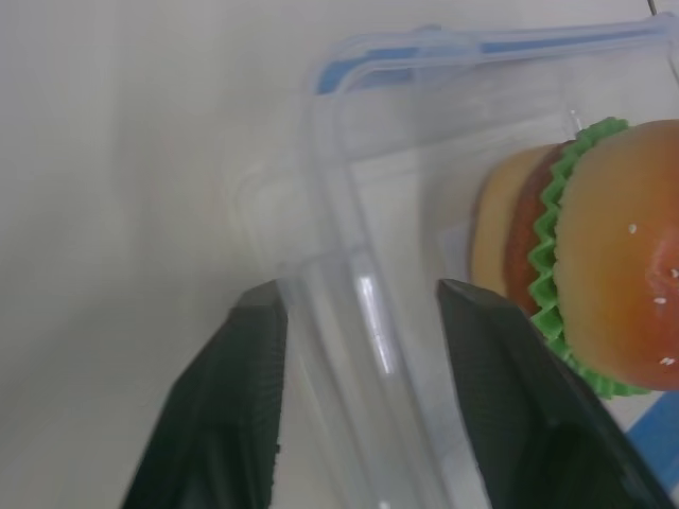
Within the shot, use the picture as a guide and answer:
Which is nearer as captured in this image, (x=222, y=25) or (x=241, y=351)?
(x=241, y=351)

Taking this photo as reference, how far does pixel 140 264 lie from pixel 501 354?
8.1cm

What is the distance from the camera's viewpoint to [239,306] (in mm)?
89

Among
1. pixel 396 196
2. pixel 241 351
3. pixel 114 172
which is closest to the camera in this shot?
pixel 241 351

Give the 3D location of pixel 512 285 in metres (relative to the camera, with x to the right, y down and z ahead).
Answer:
(0.055, 0.009, 0.132)

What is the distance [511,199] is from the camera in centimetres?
13.8

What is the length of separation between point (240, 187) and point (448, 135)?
80mm

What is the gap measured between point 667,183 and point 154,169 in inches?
5.03

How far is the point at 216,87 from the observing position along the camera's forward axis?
0.11 metres

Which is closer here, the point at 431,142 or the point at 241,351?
the point at 241,351

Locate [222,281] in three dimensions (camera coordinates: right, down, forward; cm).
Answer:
(-3.0, 0.6, 10.7)

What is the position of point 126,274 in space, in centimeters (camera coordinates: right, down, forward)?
(-4.9, 0.4, 9.7)

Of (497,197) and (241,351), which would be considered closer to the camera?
(241,351)

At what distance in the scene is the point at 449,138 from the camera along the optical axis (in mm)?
150

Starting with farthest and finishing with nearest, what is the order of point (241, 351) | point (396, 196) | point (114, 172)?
1. point (396, 196)
2. point (114, 172)
3. point (241, 351)

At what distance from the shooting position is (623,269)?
4.22 inches

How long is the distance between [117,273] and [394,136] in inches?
3.65

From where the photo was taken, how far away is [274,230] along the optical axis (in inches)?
4.47

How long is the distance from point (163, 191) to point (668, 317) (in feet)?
0.42

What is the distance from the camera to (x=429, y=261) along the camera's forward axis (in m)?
0.14

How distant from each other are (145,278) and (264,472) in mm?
54

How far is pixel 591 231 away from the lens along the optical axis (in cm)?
11.5

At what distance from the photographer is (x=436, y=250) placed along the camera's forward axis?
0.14m
